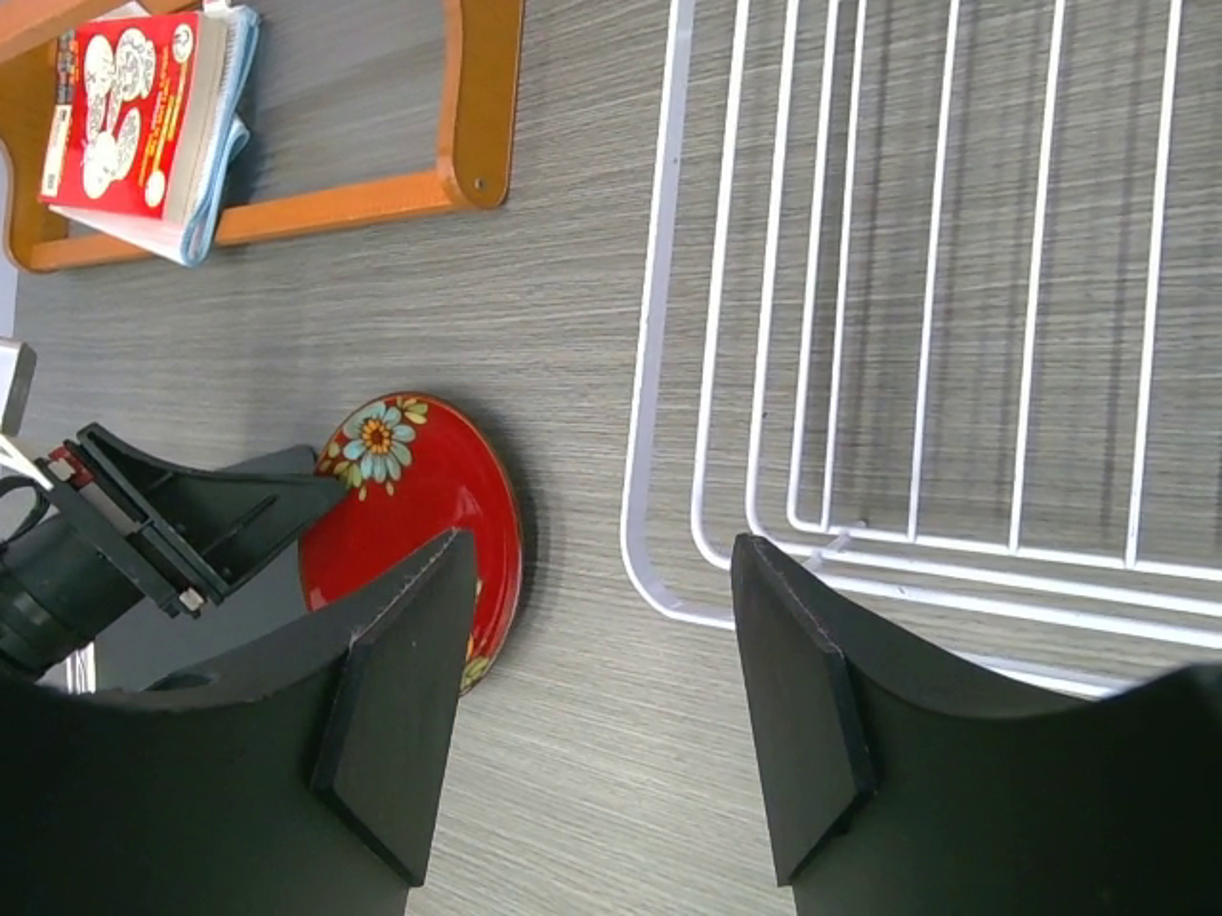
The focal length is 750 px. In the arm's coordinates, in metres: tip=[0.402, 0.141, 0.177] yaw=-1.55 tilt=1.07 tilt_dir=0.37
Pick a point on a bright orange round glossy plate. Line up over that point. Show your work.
Bright orange round glossy plate: pixel (422, 476)
Going straight down, the gripper lands at: (826, 542)
Gap right in the image ≈ -0.202 m
Gap up in the image ≈ 0.031 m
Image right, in the arm's axes = (cos(yaw), sin(yaw)) = (cos(-1.55), sin(-1.55)) = (0.021, -1.000)
Image up, in the arm's axes = (-sin(yaw), cos(yaw)) = (1.000, 0.021)
Move = gap right * image right + gap up * image up = -0.202 * (0.021, -1.000) + 0.031 * (1.000, 0.021) = (0.027, 0.203) m
Target = tip + move = (0.402, 0.141) + (0.027, 0.203) = (0.429, 0.344) m
Distance to move = sqrt(0.027^2 + 0.203^2) = 0.205 m
Lined up before the move (within 0.02 m)? 0.205 >= 0.02, so no
